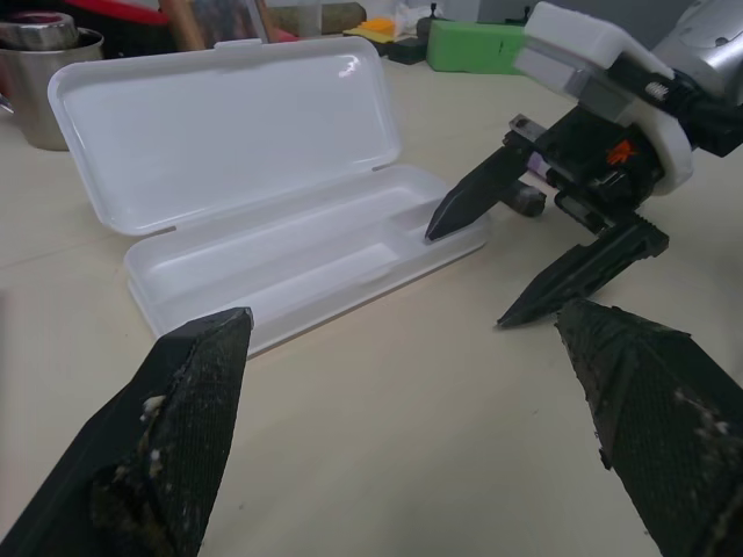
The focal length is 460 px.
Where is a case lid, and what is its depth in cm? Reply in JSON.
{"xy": [181, 138], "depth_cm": 25.1}
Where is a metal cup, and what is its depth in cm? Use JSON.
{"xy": [27, 70], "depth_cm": 30.1}
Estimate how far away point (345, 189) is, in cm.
30.7
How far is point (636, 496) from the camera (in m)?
0.074
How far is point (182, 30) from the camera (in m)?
0.458
